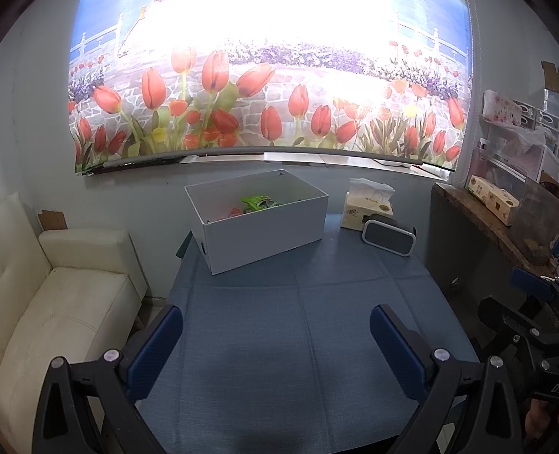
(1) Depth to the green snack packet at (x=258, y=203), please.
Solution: 0.571m
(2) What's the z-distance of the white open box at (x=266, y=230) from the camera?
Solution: 0.458m
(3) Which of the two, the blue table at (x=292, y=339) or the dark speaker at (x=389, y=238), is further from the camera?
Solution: The dark speaker
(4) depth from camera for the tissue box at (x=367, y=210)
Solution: 0.568m
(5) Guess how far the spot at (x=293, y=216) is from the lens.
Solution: 0.478m
